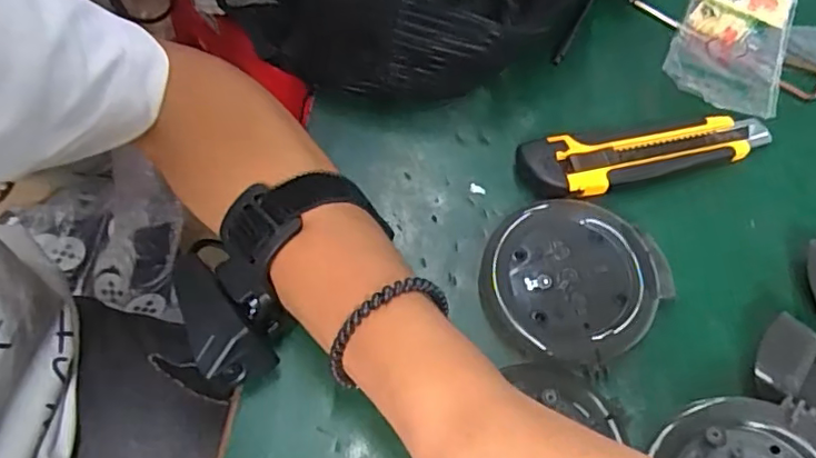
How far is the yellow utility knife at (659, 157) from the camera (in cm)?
37.2
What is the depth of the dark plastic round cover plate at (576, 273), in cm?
33.3
